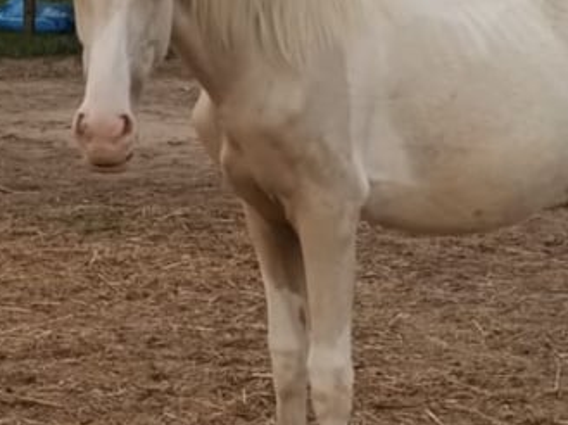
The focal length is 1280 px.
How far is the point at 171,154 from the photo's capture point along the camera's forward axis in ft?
28.7

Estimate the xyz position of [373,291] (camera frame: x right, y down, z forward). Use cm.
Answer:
(39, 34, 558)

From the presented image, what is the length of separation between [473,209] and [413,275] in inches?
110

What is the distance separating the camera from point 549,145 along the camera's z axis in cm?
309

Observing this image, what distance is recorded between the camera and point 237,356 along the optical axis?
4814mm

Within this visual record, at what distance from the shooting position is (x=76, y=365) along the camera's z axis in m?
4.76

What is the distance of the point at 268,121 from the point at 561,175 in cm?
84

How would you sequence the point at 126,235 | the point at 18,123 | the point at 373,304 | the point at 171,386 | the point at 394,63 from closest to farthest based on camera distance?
the point at 394,63 < the point at 171,386 < the point at 373,304 < the point at 126,235 < the point at 18,123

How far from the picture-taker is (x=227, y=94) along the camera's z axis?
2.78 m

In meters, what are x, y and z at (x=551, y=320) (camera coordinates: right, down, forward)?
(1.09, 0.44, 5.15)

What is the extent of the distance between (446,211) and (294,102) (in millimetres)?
516

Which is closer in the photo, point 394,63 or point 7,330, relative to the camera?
point 394,63

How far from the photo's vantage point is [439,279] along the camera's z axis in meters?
5.79

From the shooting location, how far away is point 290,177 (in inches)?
110

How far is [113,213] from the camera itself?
7.09 meters

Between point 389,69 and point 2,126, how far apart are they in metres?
7.05

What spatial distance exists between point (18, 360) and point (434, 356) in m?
1.52

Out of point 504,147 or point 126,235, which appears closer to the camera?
point 504,147

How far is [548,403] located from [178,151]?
16.5 feet

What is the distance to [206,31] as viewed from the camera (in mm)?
2729

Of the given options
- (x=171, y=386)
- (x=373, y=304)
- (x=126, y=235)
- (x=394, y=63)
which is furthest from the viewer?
(x=126, y=235)

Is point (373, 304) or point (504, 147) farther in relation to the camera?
point (373, 304)

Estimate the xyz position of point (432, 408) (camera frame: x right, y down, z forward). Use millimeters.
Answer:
(489, 648, 4202)
